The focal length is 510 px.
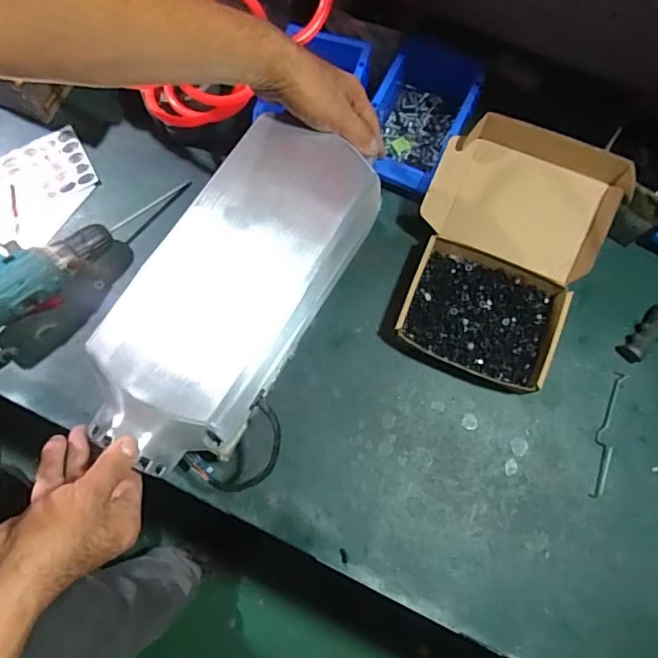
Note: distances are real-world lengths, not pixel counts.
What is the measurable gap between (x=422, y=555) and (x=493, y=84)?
0.646 metres

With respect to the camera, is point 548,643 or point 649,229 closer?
point 548,643

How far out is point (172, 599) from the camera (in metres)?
0.942

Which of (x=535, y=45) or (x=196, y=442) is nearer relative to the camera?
(x=196, y=442)

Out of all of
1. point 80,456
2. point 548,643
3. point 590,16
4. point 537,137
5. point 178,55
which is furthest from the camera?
point 590,16

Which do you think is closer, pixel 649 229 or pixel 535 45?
pixel 649 229

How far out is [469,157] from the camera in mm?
623

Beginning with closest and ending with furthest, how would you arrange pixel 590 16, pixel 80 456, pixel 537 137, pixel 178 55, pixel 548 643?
pixel 178 55, pixel 80 456, pixel 548 643, pixel 537 137, pixel 590 16

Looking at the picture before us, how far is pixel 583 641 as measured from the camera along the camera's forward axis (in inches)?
21.43

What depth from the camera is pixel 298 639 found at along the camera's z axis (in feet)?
3.835

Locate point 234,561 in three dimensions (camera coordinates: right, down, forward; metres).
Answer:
(-0.218, 0.537, 1.175)

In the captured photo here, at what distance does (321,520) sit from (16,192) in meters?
0.582

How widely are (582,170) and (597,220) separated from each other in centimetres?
6.1

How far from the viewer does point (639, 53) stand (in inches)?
26.59

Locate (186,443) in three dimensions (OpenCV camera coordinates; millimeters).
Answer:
(-126, 101, 450)

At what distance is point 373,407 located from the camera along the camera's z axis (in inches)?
23.83

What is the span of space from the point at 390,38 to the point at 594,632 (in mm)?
730

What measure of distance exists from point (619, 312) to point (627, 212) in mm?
124

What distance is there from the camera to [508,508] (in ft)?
1.899

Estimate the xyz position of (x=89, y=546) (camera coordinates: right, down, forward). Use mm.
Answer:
(-163, 148, 346)

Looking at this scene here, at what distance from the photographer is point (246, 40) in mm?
390

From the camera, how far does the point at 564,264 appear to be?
1.967 ft

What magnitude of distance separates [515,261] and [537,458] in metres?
0.233
